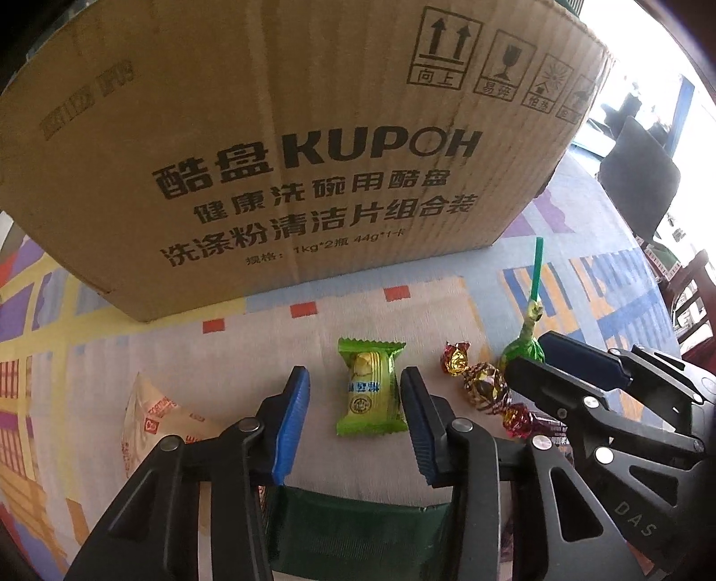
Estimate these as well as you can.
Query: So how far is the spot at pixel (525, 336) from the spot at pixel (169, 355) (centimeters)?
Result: 18.1 centimeters
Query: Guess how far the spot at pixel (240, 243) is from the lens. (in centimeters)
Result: 9.6 centimeters
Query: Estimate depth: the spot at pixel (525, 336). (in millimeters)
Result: 113 millimeters
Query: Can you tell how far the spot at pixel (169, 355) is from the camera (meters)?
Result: 0.122 meters
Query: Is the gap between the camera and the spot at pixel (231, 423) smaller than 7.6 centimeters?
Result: no
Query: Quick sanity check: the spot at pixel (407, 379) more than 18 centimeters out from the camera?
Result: no
